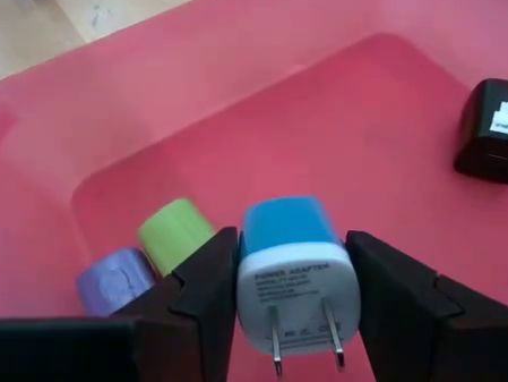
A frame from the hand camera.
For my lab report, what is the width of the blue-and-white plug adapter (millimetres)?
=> 27 millimetres
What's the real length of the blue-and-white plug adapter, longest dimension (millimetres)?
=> 40 millimetres
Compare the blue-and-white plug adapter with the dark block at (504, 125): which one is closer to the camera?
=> the blue-and-white plug adapter
